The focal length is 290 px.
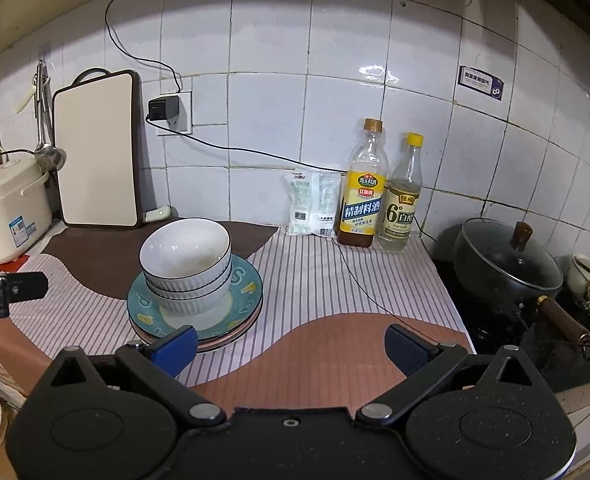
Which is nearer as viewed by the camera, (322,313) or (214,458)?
(214,458)

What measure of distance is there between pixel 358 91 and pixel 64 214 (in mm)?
777

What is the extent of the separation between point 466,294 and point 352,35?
53.6 centimetres

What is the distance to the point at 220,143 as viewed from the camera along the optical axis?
1.904 feet

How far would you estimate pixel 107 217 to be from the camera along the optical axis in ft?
1.983

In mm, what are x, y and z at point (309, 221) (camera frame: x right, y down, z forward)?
(29, -38, 600)

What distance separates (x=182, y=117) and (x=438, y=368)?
624 millimetres

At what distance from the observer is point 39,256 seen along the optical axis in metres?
0.496

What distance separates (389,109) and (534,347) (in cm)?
60.2

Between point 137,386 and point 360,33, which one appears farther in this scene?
point 360,33

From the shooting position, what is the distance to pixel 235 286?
0.444 metres

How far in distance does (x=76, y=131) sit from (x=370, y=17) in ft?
2.266

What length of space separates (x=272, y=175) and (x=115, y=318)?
0.418 m

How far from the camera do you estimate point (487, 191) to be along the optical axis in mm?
588

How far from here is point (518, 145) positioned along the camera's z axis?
517 mm

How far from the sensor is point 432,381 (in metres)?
0.065

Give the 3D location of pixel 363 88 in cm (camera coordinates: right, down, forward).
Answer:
(13.4, -29.8, 50.6)

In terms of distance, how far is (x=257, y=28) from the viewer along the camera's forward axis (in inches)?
17.75

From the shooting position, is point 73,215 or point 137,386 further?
point 73,215

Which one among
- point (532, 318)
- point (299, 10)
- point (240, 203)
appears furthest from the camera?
point (240, 203)

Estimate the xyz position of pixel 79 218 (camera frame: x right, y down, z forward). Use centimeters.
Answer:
(-56.2, -6.9, 60.8)

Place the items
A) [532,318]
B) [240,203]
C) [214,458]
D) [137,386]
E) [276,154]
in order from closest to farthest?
[214,458]
[137,386]
[532,318]
[276,154]
[240,203]

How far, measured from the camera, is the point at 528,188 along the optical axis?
0.565m
